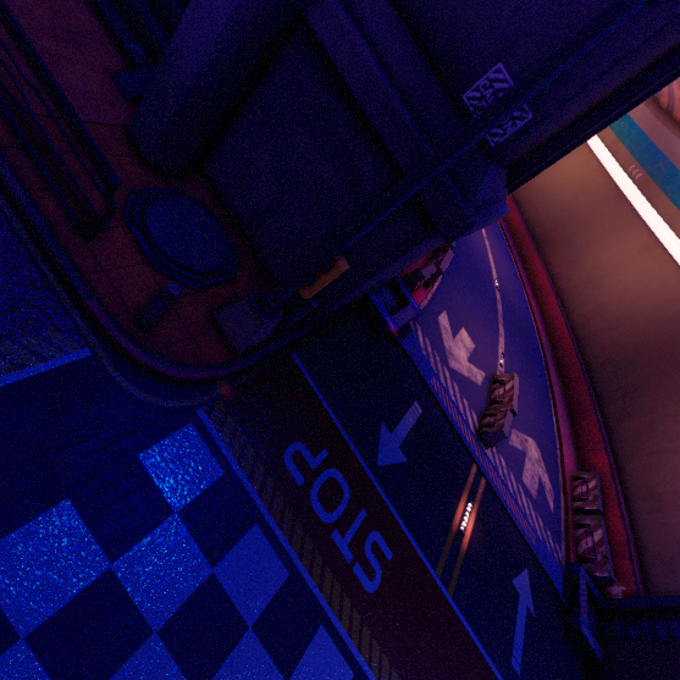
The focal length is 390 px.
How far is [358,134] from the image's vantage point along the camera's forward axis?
656 centimetres

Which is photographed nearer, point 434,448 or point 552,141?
point 552,141

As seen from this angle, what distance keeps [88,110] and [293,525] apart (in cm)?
794

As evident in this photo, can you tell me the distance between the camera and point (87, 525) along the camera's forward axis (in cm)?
422

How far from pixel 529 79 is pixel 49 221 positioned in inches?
241

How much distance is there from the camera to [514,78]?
5.77 m

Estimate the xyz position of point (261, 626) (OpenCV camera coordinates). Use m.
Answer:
(-1.08, 3.91, 5.10)

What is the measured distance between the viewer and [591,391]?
2229cm

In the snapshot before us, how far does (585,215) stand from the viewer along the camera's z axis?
31.4m

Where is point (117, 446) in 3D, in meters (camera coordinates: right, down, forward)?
(-2.88, 1.38, 4.83)

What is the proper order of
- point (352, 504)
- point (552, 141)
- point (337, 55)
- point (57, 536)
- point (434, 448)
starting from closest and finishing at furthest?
point (57, 536) → point (337, 55) → point (352, 504) → point (552, 141) → point (434, 448)

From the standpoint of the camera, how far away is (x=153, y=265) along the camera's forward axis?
625cm

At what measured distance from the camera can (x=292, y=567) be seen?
5839 mm

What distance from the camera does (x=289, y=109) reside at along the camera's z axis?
6.97 meters

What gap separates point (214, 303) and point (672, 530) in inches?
705

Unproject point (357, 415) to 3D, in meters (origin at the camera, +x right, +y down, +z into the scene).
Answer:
(0.35, 1.71, 8.66)

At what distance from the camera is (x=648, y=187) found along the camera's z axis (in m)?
28.3

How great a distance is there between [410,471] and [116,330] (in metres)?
6.94

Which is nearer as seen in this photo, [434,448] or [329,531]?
[329,531]

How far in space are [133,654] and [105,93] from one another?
894 centimetres

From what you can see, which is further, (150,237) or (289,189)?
(289,189)

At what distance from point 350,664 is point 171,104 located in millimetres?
9385

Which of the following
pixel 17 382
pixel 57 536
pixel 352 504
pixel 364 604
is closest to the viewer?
pixel 57 536
